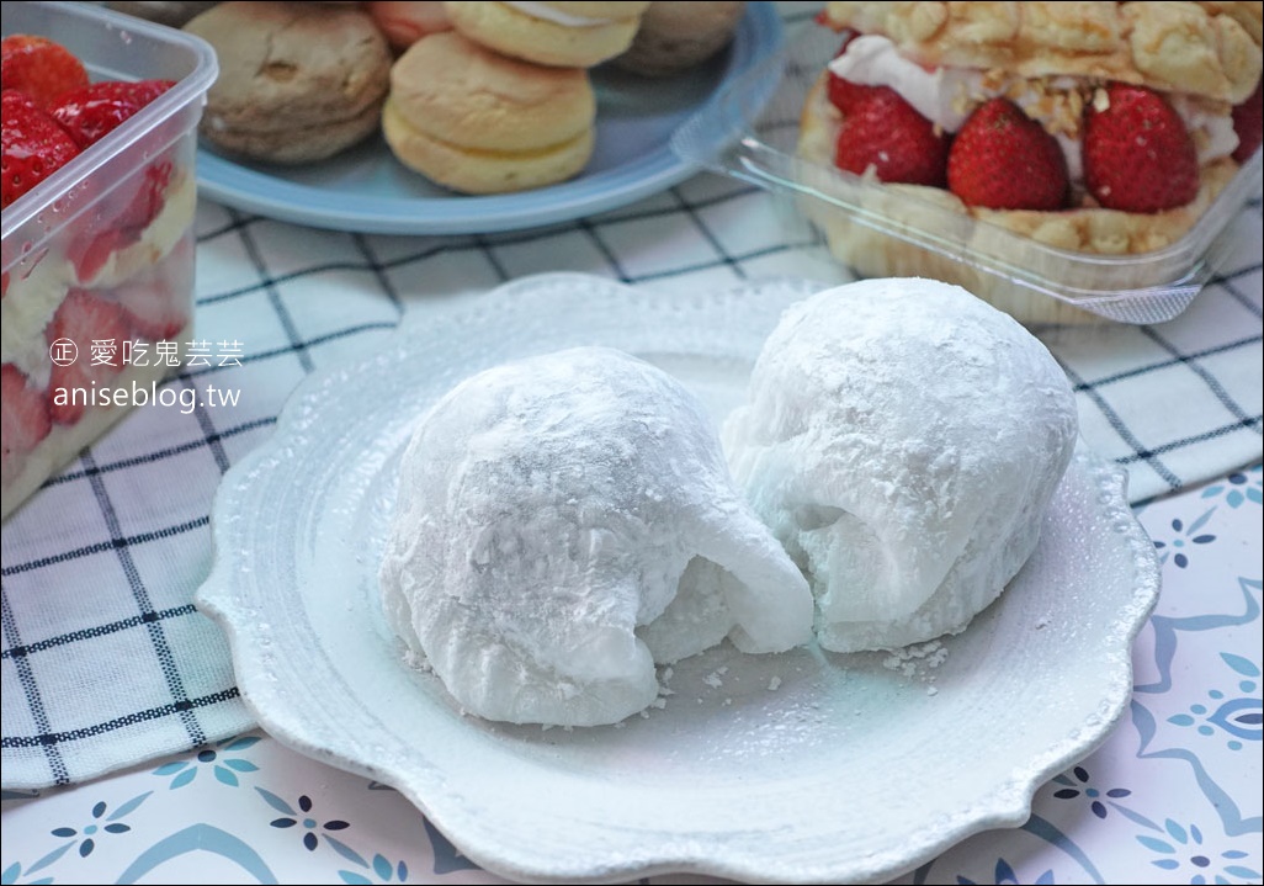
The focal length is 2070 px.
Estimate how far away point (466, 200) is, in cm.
59.9
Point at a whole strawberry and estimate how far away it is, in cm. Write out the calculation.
Location: (1137, 152)
Edges: (1105, 88), (1167, 208)
Size in pixels = sqrt((1167 - 1105)^2 + (208 - 88)^2) = 135 px
True size ≈ 3.7 cm
Depth = focal length * true size / size in pixels = 2070 * 3.7 / 135 = 56.7 cm
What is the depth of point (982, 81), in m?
0.568
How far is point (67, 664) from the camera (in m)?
0.463
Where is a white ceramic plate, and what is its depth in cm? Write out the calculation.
Location: (728, 706)
Edges: (221, 547), (1100, 737)
Size in pixels = sqrt((1100 - 221)^2 + (737 - 547)^2) = 899 px
True size ≈ 19.0 cm
Depth = focal length * true size / size in pixels = 2070 * 19.0 / 899 = 43.7 cm
